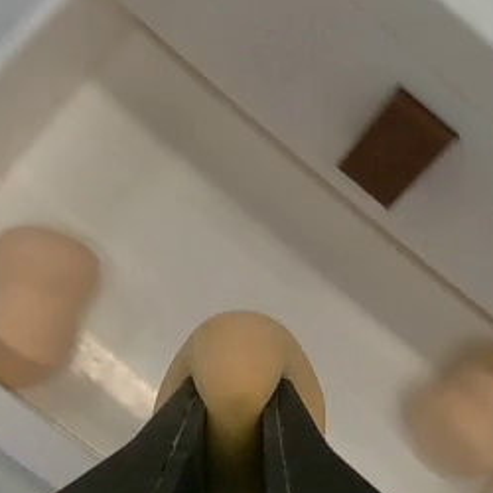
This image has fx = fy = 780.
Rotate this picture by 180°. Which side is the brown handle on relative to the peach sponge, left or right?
left
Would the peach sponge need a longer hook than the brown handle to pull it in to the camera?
no
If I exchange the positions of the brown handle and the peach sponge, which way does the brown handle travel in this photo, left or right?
left
